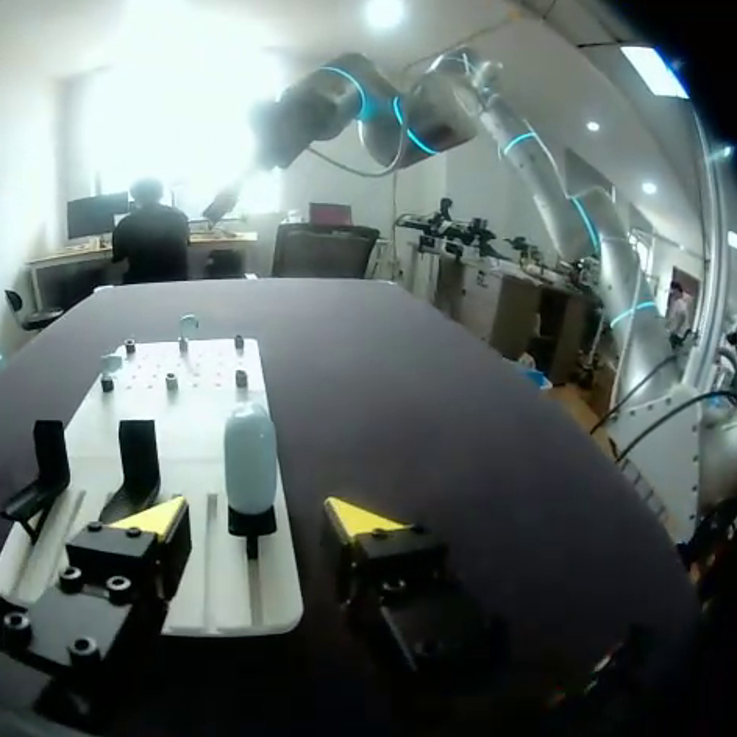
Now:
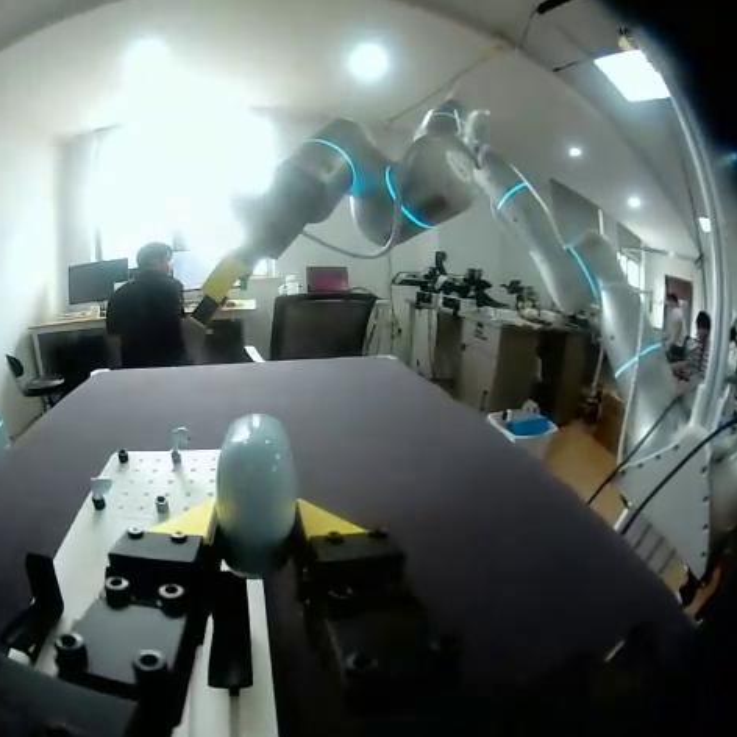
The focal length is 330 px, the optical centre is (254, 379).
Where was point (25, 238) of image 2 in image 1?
[24, 176]
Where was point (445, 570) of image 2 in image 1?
[448, 453]
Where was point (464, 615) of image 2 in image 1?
[470, 496]
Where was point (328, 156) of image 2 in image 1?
[339, 82]
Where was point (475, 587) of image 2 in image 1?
[478, 473]
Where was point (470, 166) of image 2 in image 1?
[477, 106]
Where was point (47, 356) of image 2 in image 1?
[46, 290]
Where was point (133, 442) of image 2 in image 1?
[139, 337]
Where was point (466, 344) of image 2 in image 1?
[466, 290]
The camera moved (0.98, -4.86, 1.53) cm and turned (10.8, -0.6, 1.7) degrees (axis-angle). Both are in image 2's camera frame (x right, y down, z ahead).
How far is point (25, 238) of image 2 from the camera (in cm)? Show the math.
Match in image 1: (24, 176)
Lens distortion: too large to triangulate
Depth ≈ 188.5 cm
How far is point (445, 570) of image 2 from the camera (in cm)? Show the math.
Match in image 1: (448, 453)
Lens distortion: too large to triangulate
Depth ≈ 17.5 cm
